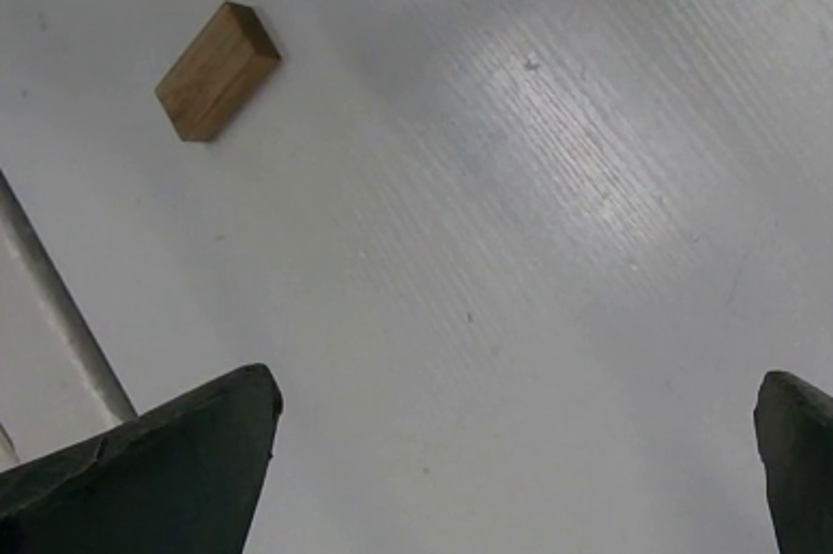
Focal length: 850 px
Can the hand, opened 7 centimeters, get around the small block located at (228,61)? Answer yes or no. Yes
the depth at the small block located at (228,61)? The camera is separated from the small block located at (228,61) by 35.6 centimeters.
